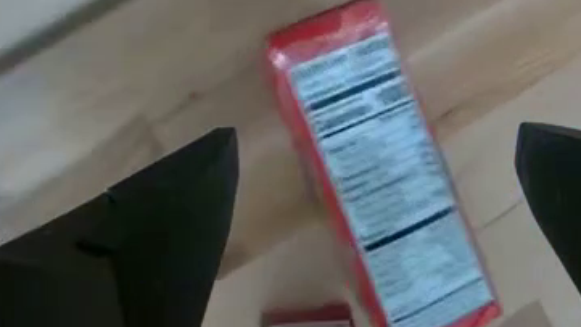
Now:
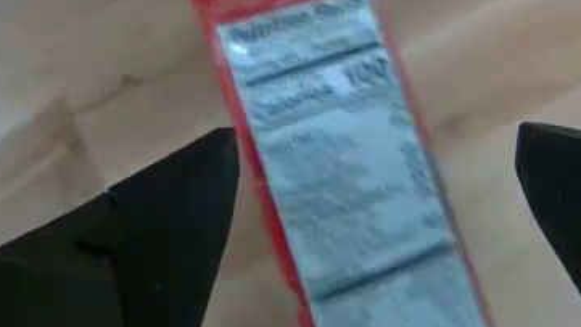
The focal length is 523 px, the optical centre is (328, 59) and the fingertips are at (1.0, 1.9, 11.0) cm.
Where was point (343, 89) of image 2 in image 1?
[377, 106]
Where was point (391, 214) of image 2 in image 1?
[413, 190]
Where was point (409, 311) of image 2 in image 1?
[428, 253]
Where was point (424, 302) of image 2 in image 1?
[437, 246]
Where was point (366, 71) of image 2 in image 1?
[391, 92]
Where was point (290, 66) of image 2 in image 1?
[339, 92]
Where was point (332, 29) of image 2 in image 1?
[366, 65]
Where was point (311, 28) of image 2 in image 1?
[351, 65]
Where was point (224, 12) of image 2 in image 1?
[291, 57]
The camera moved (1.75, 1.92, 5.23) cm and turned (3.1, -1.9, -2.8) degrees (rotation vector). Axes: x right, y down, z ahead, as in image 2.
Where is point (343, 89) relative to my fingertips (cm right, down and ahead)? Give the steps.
In image 1: (377, 106)
Lens distortion: small
With the camera's turn undone = (377, 106) rotated by (-3.1, 1.9, 2.8) degrees = (392, 138)
Parallax in x = 392 - 343 = 49 px
Pixels from centre = 392 - 328 = 64 px
Depth = (focal length * move right - pixels from centre * move ahead) / parallax = (523 * 1.75 - 64 * 5.23) / 49 = (915.25 - 334.72) / 49 = 580.53 / 49 = 11.8 cm
Right of the camera = (x - centre x) * depth / focal length = (343 - 328) * 11.8 / 523 = 0.3 cm
Down from the camera = (y - centre y) * depth / focal length = (89 - 59) * 11.8 / 523 = 0.7 cm
Offset = (right, down, depth) - fingertips = (0.3, 0.7, 11.8) - (1.0, 1.9, 11.0) = (-0.7, -1.2, 0.8) cm
Would closing now pinch that exact spot? maybe
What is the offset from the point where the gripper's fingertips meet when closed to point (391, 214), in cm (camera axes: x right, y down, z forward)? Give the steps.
In image 1: (413, 190)
Lens distortion: small
With the camera's turn undone = (413, 190) rotated by (-3.1, 1.9, 2.8) degrees = (425, 226)
Parallax in x = 425 - 391 = 34 px
Pixels from centre = 425 - 328 = 97 px
Depth = (focal length * move right - pixels from centre * move ahead) / parallax = (523 * 1.75 - 97 * 5.23) / 34 = (915.25 - 507.31) / 34 = 407.94 / 34 = 12.0 cm
Right of the camera = (x - centre x) * depth / focal length = (391 - 328) * 12.0 / 523 = 1.4 cm
Down from the camera = (y - centre y) * depth / focal length = (214 - 59) * 12.0 / 523 = 3.6 cm
Offset = (right, down, depth) - fingertips = (1.4, 3.6, 12.0) - (1.0, 1.9, 11.0) = (0.4, 1.7, 1.0) cm
Would closing now pinch that exact spot? no
